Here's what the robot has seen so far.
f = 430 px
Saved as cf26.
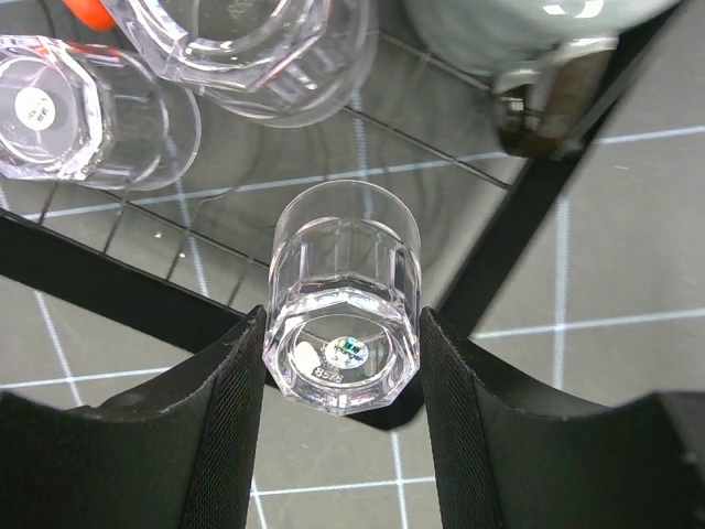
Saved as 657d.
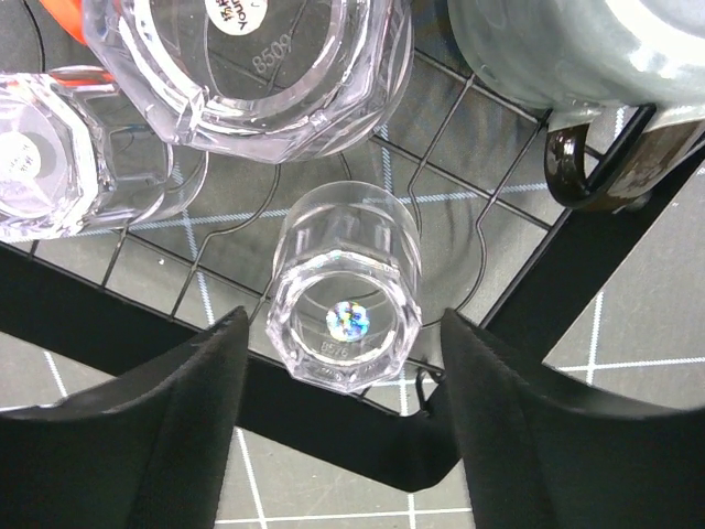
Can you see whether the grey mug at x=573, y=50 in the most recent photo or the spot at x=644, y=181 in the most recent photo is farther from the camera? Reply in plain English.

When the grey mug at x=573, y=50 in the most recent photo and the spot at x=644, y=181 in the most recent photo are compared by camera distance, the farther is the spot at x=644, y=181 in the most recent photo.

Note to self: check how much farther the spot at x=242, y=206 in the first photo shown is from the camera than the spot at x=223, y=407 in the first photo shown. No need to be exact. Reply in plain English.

From the camera, the spot at x=242, y=206 in the first photo shown is more distant than the spot at x=223, y=407 in the first photo shown by 15 cm.

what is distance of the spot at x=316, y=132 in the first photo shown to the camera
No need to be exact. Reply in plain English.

The photo places the spot at x=316, y=132 in the first photo shown at a depth of 23 cm.

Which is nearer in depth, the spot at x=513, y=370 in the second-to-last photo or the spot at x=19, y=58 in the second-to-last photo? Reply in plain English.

Comparing the spot at x=513, y=370 in the second-to-last photo and the spot at x=19, y=58 in the second-to-last photo, the smaller distance from the camera belongs to the spot at x=513, y=370 in the second-to-last photo.

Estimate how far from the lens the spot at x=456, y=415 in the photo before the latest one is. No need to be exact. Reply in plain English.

The depth at the spot at x=456, y=415 in the photo before the latest one is 10 cm.

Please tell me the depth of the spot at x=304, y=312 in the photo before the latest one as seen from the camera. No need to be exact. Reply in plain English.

Looking through the camera, the spot at x=304, y=312 in the photo before the latest one is about 13 cm away.

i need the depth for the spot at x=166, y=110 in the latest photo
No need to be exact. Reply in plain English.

The camera is separated from the spot at x=166, y=110 in the latest photo by 10 cm.

